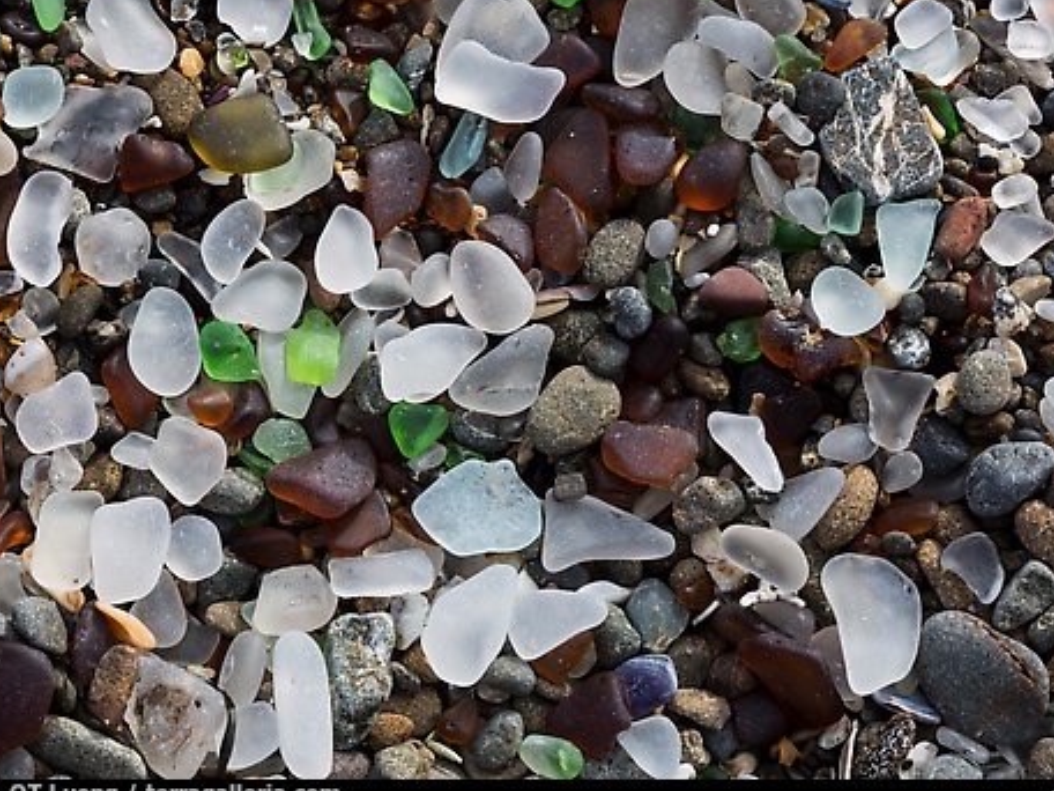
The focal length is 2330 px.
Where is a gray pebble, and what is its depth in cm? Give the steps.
Position in the image: (981, 678)
Opposite edges: (923, 625), (1038, 734)
Apparent size = √((1038 - 923)² + (734 - 625)²) = 158 px
Physical size ≈ 2.5 cm
Depth = focal length × physical size / apparent size = 2330 × 2.5 / 158 = 36.9 cm
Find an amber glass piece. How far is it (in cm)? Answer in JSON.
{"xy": [8, 697], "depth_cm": 35.4}
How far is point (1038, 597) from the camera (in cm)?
36.6
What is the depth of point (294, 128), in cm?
37.9
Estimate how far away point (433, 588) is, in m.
0.369
